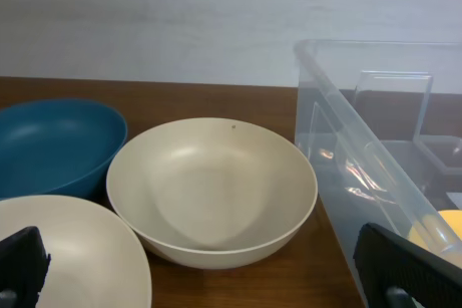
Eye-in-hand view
(1) If the gripper is at the image centre, which way, right or left, must it move in the image to get away from the round dark-blue bowl at (37, 148)?
Solution: right
(2) Which direction of camera yaw, right or left, would take the round dark-blue bowl at (37, 148) farther from the middle of the image?
Solution: right
